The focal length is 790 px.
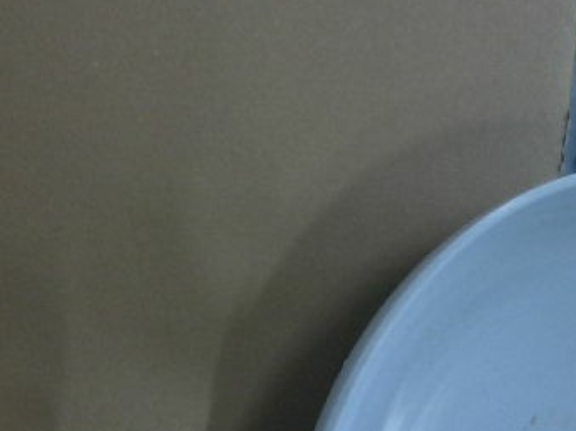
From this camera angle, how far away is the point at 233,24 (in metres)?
0.19

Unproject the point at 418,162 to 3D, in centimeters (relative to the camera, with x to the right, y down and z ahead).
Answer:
(3.6, -1.5, 21.6)

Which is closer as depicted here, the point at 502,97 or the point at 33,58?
the point at 33,58

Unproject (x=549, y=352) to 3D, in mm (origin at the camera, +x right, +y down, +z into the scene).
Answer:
(79, 42, 236)

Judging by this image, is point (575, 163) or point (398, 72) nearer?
point (398, 72)

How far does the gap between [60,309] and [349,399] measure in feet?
0.23

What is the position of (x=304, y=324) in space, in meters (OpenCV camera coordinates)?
(0.005, 0.029, 0.206)

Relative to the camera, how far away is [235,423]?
0.20 meters

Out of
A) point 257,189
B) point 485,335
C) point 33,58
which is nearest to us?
point 33,58

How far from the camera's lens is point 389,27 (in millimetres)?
209

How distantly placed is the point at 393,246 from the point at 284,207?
3.4 cm

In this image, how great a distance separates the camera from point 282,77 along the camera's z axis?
198mm

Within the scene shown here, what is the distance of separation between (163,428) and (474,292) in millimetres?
90

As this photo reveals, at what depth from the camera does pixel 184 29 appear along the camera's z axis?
0.19 metres

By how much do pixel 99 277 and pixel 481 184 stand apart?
110 mm

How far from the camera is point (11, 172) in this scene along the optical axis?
0.573 ft

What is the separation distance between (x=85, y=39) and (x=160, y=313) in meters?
0.07

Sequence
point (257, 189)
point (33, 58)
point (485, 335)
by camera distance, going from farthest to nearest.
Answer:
point (485, 335) → point (257, 189) → point (33, 58)

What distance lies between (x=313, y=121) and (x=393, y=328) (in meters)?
0.06

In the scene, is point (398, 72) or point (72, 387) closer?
point (72, 387)

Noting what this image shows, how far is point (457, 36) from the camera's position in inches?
8.58

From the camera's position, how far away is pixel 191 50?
18.8 centimetres

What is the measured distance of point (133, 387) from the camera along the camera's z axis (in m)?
0.19
